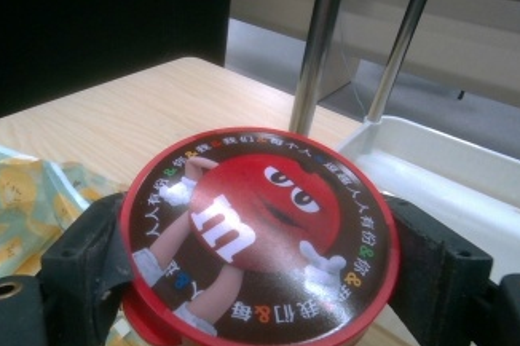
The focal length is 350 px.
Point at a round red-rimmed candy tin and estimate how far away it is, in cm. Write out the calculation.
Location: (260, 236)
Edges: (131, 253), (397, 253)
Size in the image = 397 - 131 = 266 px
Real size ≈ 6.0 cm
Depth = focal length × real size / size in the image = 350 × 6.0 / 266 = 7.9 cm
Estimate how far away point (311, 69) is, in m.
0.177
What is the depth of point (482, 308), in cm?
6.6
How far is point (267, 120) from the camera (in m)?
0.480
